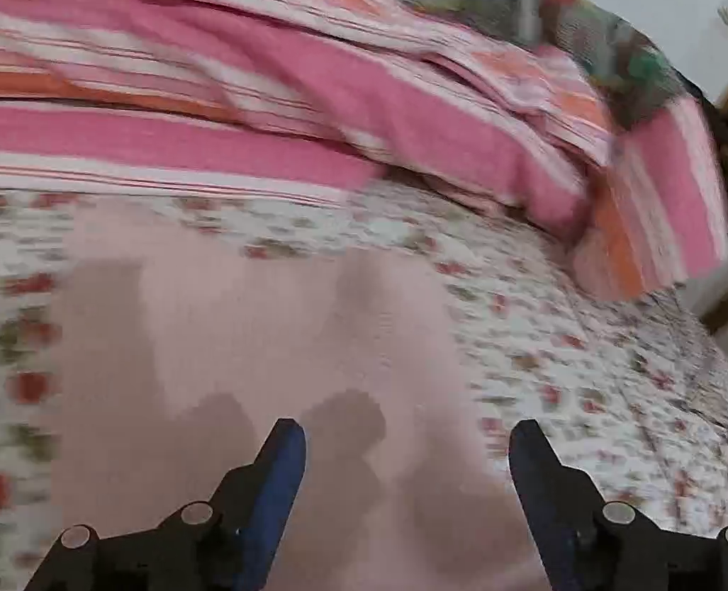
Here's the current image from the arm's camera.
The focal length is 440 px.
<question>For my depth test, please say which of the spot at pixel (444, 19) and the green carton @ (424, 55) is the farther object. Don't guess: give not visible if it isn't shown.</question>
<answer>not visible</answer>
